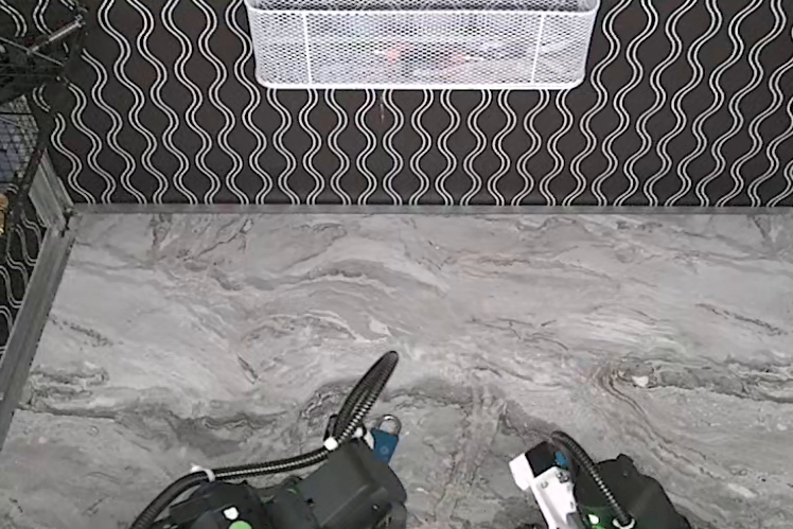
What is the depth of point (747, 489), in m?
0.941
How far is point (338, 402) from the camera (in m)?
1.018
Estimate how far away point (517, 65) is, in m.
0.909
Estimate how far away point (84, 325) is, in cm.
109.1
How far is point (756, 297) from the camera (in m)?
1.131
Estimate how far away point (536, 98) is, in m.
1.113
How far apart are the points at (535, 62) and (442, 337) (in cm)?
38.2
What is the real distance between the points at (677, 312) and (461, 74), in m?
0.468
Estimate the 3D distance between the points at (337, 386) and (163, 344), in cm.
25.1
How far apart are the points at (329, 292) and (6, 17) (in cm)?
54.1
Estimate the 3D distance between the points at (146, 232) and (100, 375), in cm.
25.4
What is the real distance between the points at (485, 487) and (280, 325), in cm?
35.7
